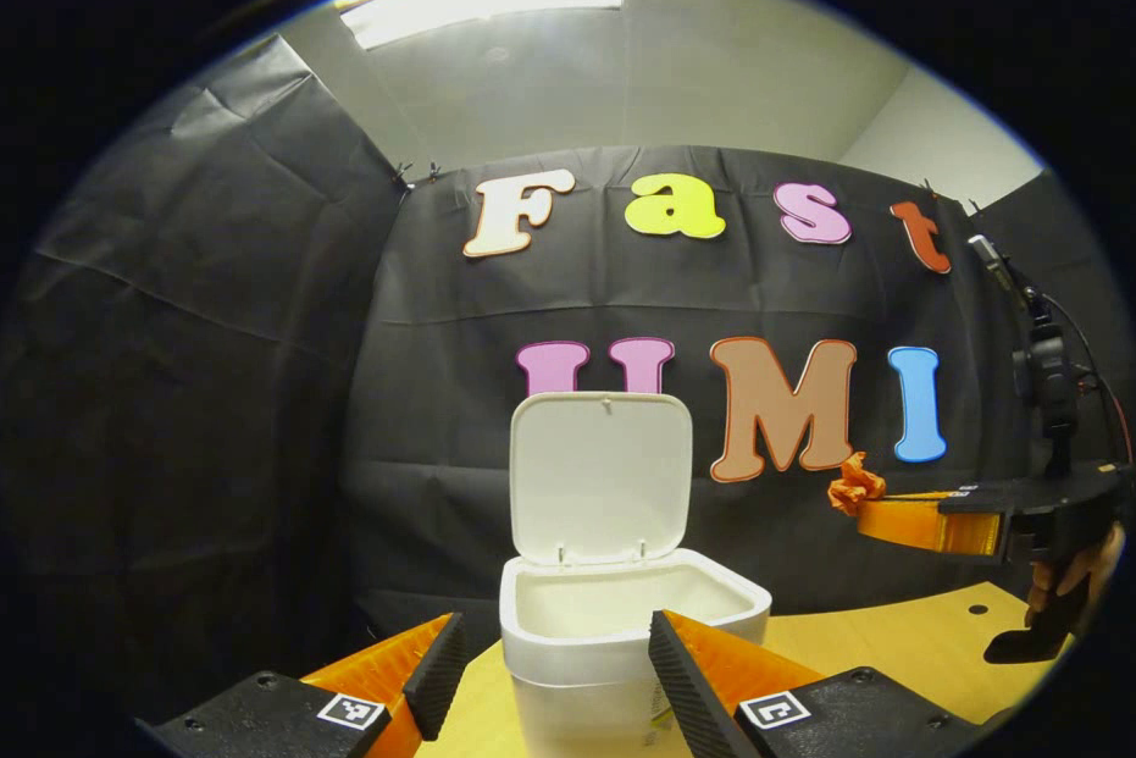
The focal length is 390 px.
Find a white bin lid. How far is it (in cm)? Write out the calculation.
Position in the image: (598, 442)
Opposite edges: (509, 478), (690, 478)
Size in pixels = 690 - 509 = 181 px
Real size ≈ 18.8 cm
Distance from the camera = focal length · real size / size in pixels = 390 · 18.8 / 181 = 40.5 cm
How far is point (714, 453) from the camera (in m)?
0.684
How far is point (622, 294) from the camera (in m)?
0.735
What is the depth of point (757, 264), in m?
0.668
